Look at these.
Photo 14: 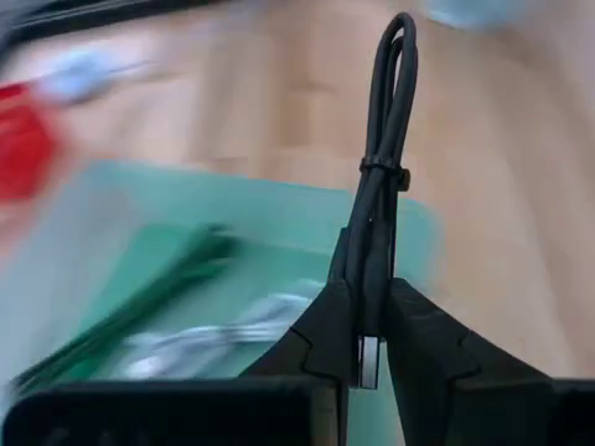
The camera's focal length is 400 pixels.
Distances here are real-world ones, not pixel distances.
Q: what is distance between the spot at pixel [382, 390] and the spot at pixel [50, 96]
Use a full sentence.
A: The distance separating the spot at pixel [382, 390] and the spot at pixel [50, 96] is roughly 46.1 centimeters.
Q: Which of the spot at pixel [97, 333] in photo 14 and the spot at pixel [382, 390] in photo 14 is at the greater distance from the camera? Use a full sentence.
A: Between the spot at pixel [382, 390] in photo 14 and the spot at pixel [97, 333] in photo 14, the one that lies farther from the camera is the spot at pixel [97, 333] in photo 14.
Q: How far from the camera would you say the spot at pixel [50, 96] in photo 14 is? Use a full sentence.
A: The scene depth at the spot at pixel [50, 96] in photo 14 is 46.1 centimeters.
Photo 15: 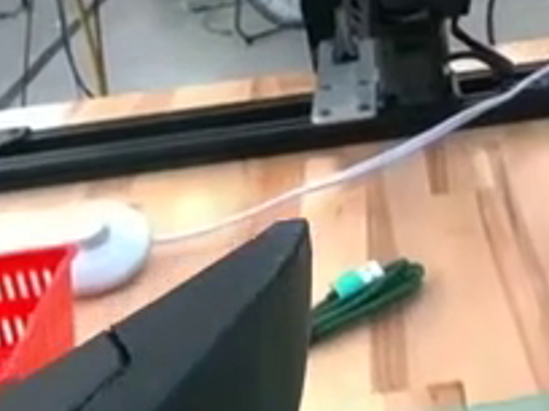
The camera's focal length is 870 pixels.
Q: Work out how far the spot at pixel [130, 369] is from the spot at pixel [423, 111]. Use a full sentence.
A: In the real scene, the spot at pixel [130, 369] and the spot at pixel [423, 111] are separated by 59.7 centimeters, point to point.
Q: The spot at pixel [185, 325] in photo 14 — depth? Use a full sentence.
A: The depth of the spot at pixel [185, 325] in photo 14 is 27.9 centimeters.
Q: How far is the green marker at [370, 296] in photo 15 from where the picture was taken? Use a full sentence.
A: The camera sees the green marker at [370, 296] in photo 15 at a depth of 47.0 centimeters.
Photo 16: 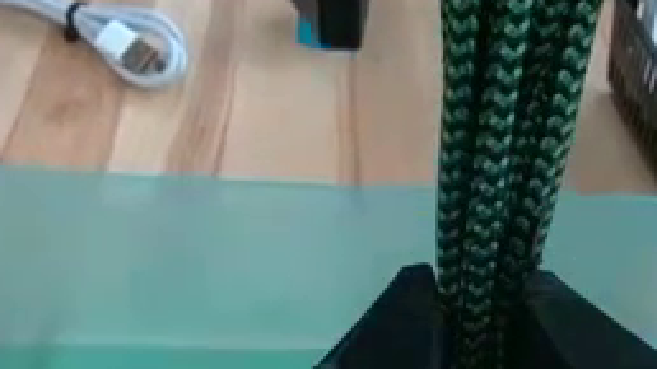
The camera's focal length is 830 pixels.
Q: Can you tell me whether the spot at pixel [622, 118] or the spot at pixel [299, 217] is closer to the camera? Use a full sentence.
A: In this photo, of the spot at pixel [622, 118] and the spot at pixel [299, 217], the one closer to the camera is the spot at pixel [299, 217].
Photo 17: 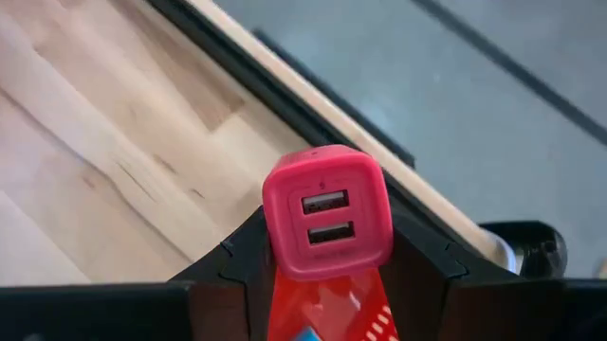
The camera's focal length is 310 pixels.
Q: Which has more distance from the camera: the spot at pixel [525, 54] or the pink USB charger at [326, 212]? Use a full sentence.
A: Out of the pink USB charger at [326, 212] and the spot at pixel [525, 54], the one further from the camera is the spot at pixel [525, 54].
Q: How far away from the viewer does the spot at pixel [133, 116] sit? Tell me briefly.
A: The depth of the spot at pixel [133, 116] is 25.4 centimeters.
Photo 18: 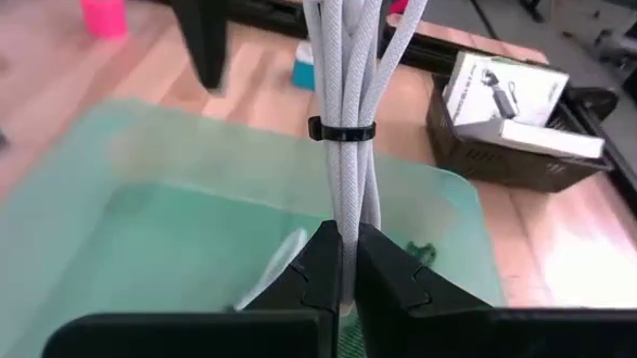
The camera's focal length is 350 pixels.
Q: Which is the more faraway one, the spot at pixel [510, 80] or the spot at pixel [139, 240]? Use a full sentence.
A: As for the spot at pixel [510, 80] and the spot at pixel [139, 240], the farther away is the spot at pixel [510, 80].
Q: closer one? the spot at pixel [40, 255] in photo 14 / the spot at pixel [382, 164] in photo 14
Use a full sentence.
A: Measured from the camera, the closer of the spot at pixel [40, 255] in photo 14 and the spot at pixel [382, 164] in photo 14 is the spot at pixel [382, 164] in photo 14.
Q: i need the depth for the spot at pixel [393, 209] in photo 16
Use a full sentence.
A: The range from the camera to the spot at pixel [393, 209] in photo 16 is 25.0 centimeters.
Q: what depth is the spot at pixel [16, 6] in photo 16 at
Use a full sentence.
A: The spot at pixel [16, 6] in photo 16 sits 41.1 centimeters from the camera.
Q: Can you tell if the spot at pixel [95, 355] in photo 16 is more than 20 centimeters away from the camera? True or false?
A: true
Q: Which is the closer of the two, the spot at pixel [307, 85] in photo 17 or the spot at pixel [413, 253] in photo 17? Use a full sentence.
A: In the depth comparison of the spot at pixel [307, 85] in photo 17 and the spot at pixel [413, 253] in photo 17, the closer one is the spot at pixel [413, 253] in photo 17.
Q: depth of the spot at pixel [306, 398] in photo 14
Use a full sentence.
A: The spot at pixel [306, 398] in photo 14 is at a depth of 3.5 centimeters.
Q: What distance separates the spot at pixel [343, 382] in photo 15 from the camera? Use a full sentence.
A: The range from the camera to the spot at pixel [343, 382] in photo 15 is 43.1 centimeters.
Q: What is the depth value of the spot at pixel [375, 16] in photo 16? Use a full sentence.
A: The spot at pixel [375, 16] in photo 16 lies at roughly 44.1 centimeters from the camera.
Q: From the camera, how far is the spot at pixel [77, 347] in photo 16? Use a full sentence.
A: Seen from the camera, the spot at pixel [77, 347] in photo 16 lies at a depth of 27.3 centimeters.
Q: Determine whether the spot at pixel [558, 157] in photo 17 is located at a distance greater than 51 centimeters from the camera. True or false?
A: true
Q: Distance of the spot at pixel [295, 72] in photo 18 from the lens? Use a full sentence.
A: Measured from the camera, the spot at pixel [295, 72] in photo 18 is 39.0 centimeters away.
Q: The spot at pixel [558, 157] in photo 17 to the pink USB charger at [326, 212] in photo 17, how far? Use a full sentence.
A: The actual distance between the spot at pixel [558, 157] in photo 17 and the pink USB charger at [326, 212] in photo 17 is close to 129.9 centimeters.
